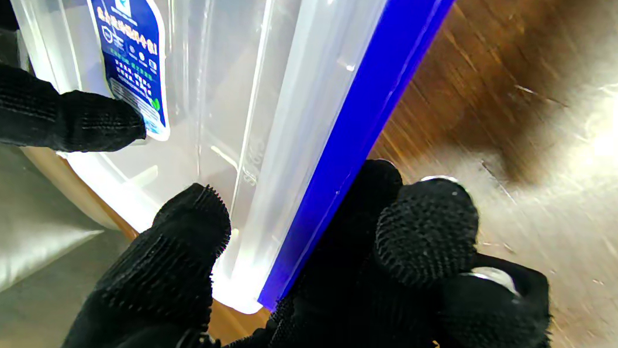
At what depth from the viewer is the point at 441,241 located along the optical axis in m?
0.065

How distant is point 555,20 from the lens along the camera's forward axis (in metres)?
0.095

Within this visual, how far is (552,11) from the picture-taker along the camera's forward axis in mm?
94

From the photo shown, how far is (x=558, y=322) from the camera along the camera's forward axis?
13.8 centimetres

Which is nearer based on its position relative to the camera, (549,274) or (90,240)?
(549,274)

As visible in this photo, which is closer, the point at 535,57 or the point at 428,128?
the point at 535,57

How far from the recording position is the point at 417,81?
4.79 inches

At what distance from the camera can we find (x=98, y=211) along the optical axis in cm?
42.8

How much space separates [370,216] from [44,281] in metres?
0.447

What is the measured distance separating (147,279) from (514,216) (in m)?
0.129

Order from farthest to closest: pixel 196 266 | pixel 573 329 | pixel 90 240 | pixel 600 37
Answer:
pixel 90 240, pixel 573 329, pixel 600 37, pixel 196 266

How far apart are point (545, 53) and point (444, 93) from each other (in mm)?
29

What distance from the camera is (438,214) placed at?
0.064 meters

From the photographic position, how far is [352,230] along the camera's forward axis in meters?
0.089

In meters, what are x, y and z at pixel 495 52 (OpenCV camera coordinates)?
(0.058, -0.037, 0.105)

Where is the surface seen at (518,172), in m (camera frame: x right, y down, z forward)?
(0.074, 0.000, 0.119)

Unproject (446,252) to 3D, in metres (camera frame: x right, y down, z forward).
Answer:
(0.027, 0.016, 0.065)

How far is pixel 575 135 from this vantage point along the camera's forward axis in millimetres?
105

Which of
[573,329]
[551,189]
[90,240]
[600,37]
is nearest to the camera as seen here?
[600,37]

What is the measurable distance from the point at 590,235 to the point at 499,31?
77mm

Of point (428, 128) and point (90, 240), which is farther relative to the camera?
point (90, 240)

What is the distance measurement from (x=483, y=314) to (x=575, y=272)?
9.3cm
